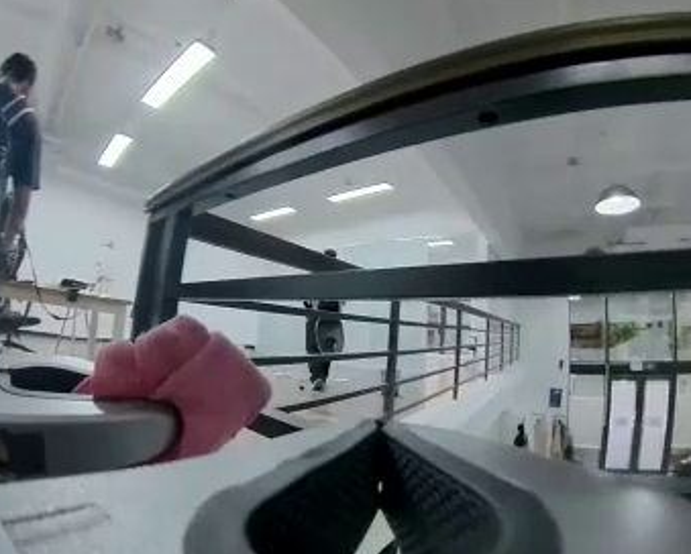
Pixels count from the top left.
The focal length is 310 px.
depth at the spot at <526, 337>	6.21 m
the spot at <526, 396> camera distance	5.93 m
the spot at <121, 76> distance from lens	3.09 m
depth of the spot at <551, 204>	4.21 m
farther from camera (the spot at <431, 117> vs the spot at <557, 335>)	the spot at <557, 335>
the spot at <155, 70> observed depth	3.04 m
